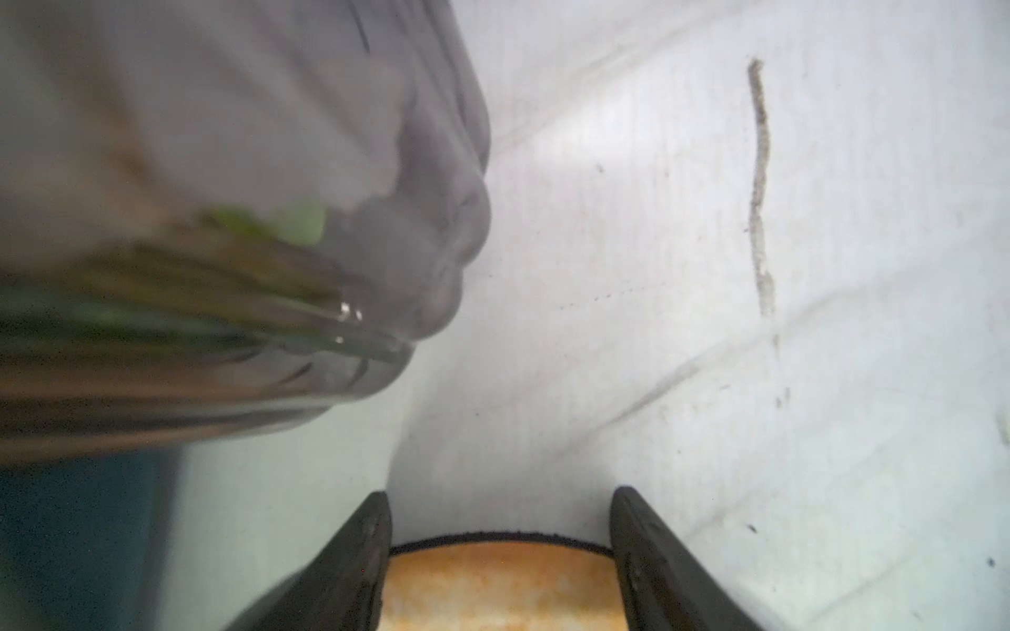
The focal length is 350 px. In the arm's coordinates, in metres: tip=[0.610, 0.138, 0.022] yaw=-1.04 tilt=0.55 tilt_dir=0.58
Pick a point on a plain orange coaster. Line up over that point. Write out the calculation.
Plain orange coaster: pixel (502, 591)
Spot straight below the gripper: (501, 508)
Gap right in the image ≈ 0.001 m
Gap up in the image ≈ -0.020 m
Image right, in the arm's axes = (cos(yaw), sin(yaw)) = (cos(-1.04), sin(-1.04)) = (0.506, -0.862)
Image up, in the arm's axes = (-sin(yaw), cos(yaw)) = (0.862, 0.506)
Move = gap right × image right + gap up × image up = 0.001 × (0.506, -0.862) + (-0.020) × (0.862, 0.506) = (-0.017, -0.011) m
New position = tip + move = (0.610, 0.138) + (-0.017, -0.011) = (0.593, 0.127) m
Length of the move = √((-0.017)² + (-0.011)²) = 0.02025 m
Already lined up (within 0.02 m)? 0.02025 ≥ 0.02, so no
